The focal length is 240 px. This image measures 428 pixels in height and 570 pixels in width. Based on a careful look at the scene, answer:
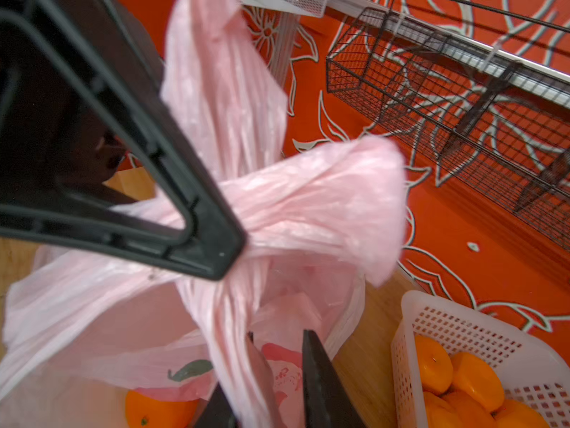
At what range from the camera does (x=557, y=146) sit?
0.363 m

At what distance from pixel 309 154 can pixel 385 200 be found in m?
0.023

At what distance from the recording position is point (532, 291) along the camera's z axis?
437 millimetres

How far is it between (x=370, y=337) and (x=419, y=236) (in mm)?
247

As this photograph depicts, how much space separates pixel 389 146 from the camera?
6.0 centimetres

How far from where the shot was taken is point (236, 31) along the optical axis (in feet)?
0.224

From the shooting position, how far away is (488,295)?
0.487 meters

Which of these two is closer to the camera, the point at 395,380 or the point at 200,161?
the point at 200,161

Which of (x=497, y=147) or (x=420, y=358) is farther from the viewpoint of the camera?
(x=497, y=147)

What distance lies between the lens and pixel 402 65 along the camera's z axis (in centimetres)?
47.4

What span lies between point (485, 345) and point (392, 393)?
0.183 m

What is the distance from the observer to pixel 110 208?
6.7cm

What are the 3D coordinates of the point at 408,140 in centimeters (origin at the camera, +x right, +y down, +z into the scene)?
(26.1, -14.6, 51.2)

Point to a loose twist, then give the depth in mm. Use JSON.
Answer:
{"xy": [300, 207], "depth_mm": 66}

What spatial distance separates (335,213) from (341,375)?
0.406m

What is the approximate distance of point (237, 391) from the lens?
2.64 inches

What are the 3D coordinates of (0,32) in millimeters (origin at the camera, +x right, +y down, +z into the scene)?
(-62, -37, 50)

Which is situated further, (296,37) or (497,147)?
(296,37)
